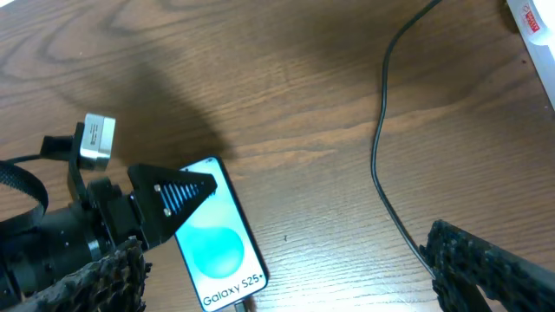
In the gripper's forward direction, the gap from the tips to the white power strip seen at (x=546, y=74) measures 190mm.
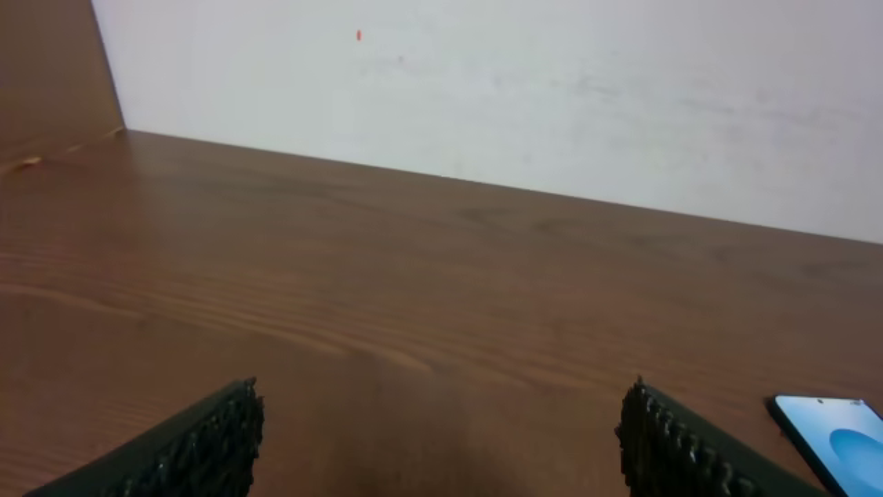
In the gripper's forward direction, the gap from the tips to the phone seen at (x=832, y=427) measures 148mm.
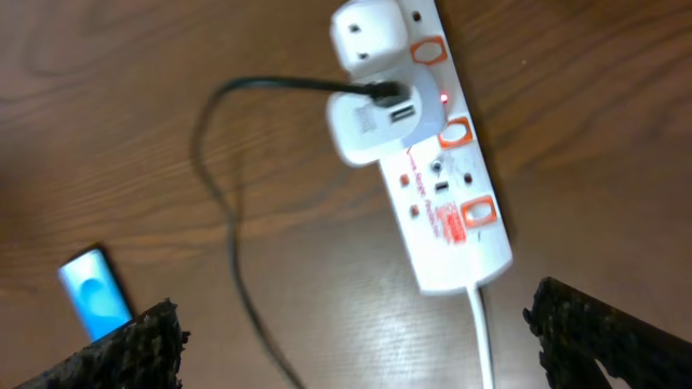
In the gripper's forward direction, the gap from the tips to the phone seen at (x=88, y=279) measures 239mm.
